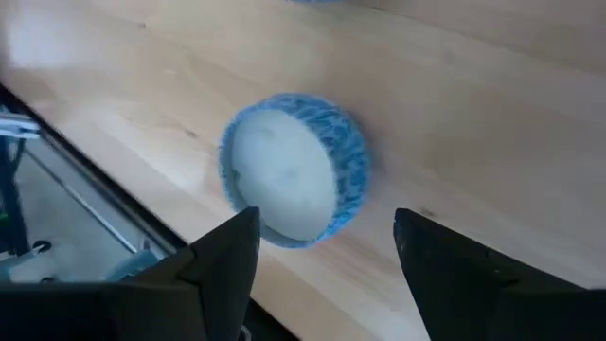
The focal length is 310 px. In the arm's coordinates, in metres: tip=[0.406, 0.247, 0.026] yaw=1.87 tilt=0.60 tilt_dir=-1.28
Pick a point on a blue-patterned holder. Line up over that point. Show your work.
Blue-patterned holder: at (316, 113)
Spot straight below the gripper: (338, 215)
Gap right in the image ≈ -0.013 m
Gap up in the image ≈ 0.035 m
Image right, in the arm's axes = (cos(yaw), sin(yaw)) = (cos(1.87), sin(1.87)) = (-0.295, 0.956)
Image up, in the arm's axes = (-sin(yaw), cos(yaw)) = (-0.956, -0.295)
Move = gap right * image right + gap up * image up = -0.013 * (-0.295, 0.956) + 0.035 * (-0.956, -0.295) = (-0.030, -0.023) m
Goal = tip + move = (0.406, 0.247) + (-0.030, -0.023) = (0.376, 0.224) m
Length of the move = sqrt((-0.030)^2 + (-0.023)^2) = 0.038 m
Lined up already (within 0.02 m)? 0.038 >= 0.02, so no
